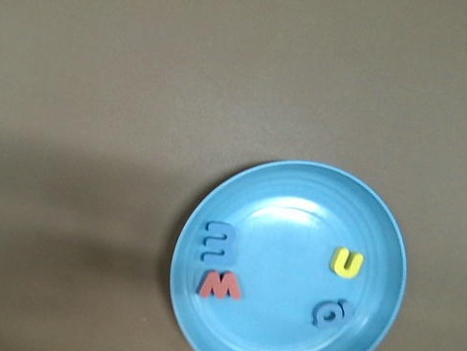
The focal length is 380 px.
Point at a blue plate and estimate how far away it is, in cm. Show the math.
Location: (290, 271)
Edge pixels: (170, 274), (406, 274)
Apparent size = 406 - 170 = 236 px
Physical size: about 19.3 cm
Distance from the camera = focal length * physical size / apparent size = 380 * 19.3 / 236 = 31.1 cm
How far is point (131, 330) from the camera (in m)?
0.332
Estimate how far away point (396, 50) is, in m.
0.299
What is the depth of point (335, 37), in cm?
29.6
